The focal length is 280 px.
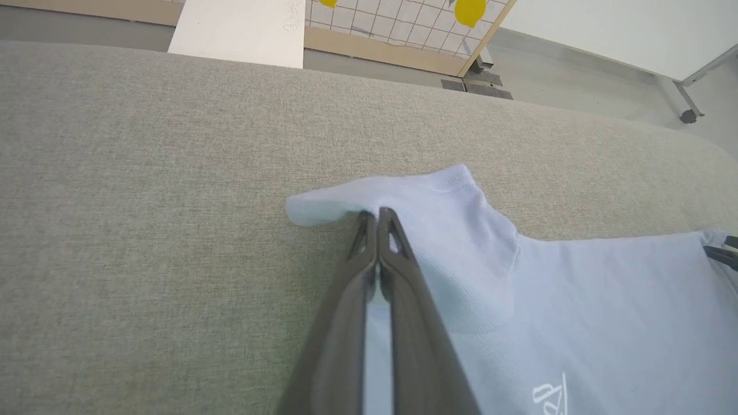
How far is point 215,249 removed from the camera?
150 millimetres

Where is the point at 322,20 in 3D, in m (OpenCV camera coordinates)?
(-0.110, -0.420, 0.666)

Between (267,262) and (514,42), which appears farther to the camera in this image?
(514,42)

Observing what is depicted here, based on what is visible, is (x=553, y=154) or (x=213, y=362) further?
(x=553, y=154)

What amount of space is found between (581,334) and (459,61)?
2.594ft

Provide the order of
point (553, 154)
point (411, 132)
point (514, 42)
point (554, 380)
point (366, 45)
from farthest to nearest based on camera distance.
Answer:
point (514, 42) > point (366, 45) > point (553, 154) > point (411, 132) > point (554, 380)

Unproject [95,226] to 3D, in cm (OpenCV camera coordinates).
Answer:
(-14.0, 1.5, 14.0)

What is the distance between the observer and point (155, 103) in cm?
18.1

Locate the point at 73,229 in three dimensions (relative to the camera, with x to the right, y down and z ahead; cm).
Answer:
(-14.9, 1.6, 13.6)

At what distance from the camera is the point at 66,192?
143 millimetres

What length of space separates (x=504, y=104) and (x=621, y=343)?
22.5 centimetres

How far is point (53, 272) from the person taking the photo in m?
0.127

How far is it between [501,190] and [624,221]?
0.445 ft

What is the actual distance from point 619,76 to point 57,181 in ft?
5.369

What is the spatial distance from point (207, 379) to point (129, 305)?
0.169ft

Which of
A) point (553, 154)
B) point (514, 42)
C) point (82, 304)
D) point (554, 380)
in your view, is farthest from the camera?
point (514, 42)

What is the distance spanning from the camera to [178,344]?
128mm

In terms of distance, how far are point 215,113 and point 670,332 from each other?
380 mm

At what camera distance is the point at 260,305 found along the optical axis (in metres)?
0.144

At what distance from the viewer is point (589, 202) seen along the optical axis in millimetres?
250

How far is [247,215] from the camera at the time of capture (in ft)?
0.532

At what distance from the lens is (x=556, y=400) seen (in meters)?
0.161
